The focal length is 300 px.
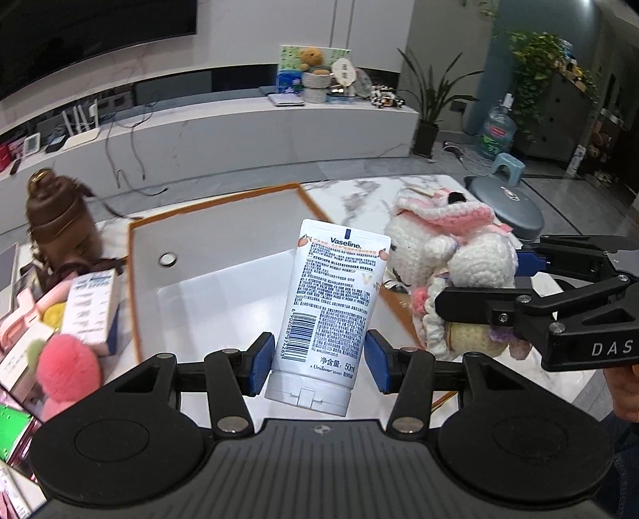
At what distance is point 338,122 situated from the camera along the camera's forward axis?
1.377 meters

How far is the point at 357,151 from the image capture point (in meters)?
1.542

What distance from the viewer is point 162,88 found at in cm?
113.1

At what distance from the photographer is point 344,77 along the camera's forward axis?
52.99 inches

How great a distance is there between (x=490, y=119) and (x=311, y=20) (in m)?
1.504

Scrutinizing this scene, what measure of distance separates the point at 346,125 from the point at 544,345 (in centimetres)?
152.1

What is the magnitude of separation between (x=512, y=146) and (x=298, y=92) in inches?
75.68

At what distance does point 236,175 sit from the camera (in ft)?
4.399

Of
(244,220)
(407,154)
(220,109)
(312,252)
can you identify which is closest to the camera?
(312,252)

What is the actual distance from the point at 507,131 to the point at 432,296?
2354 mm

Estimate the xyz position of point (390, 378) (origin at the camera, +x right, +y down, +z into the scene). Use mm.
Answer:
(24, 39, 98)

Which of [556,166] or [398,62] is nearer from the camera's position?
[398,62]

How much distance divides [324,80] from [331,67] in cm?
13.4

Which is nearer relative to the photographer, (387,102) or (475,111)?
(387,102)

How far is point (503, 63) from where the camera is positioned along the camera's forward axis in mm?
1602

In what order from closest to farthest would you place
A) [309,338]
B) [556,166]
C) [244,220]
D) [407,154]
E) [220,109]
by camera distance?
[309,338]
[244,220]
[220,109]
[407,154]
[556,166]

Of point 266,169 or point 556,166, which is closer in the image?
point 266,169

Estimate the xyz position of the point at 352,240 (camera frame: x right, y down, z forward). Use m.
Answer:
(0.017, -0.014, 0.161)

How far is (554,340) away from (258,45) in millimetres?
1594

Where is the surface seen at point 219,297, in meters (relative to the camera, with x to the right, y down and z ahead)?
(-0.129, 0.039, 0.362)

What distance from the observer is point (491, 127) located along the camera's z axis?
1819 millimetres

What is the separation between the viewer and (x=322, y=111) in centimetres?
130.6

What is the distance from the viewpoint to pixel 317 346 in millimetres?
136
